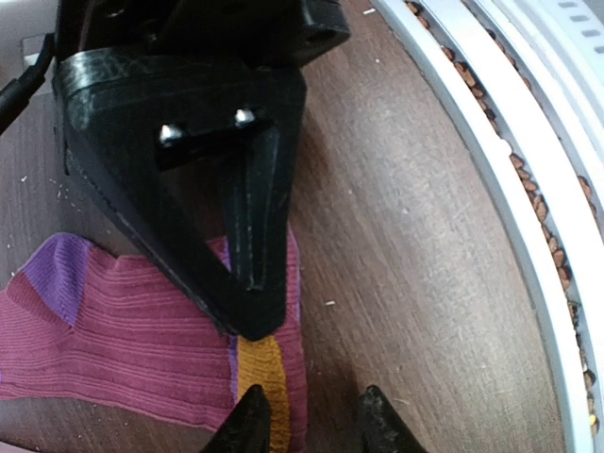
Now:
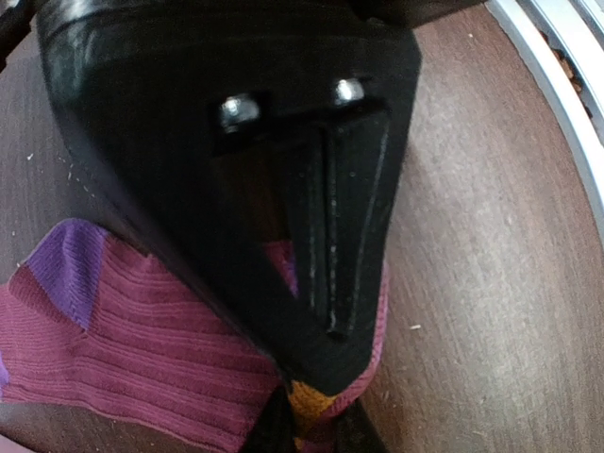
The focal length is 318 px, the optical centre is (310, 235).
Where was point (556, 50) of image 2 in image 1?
[460, 63]
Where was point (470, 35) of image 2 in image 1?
[377, 60]
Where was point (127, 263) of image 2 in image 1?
[104, 266]
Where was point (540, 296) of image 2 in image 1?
[442, 274]
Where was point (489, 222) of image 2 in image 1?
[388, 213]
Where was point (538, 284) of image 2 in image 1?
[439, 264]
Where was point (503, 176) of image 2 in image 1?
[401, 175]
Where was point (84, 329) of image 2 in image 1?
[71, 326]
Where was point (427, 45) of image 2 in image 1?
[341, 73]
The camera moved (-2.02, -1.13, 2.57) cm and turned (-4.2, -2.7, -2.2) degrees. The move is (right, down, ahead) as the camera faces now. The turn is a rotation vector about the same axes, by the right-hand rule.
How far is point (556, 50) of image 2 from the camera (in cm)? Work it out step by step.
In image 1: (460, 63)
Lens distortion: too large to triangulate
Estimated depth ≈ 8.3 cm
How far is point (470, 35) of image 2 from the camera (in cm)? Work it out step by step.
In image 1: (377, 60)
Lens distortion: too large to triangulate
Estimated depth ≈ 9.1 cm
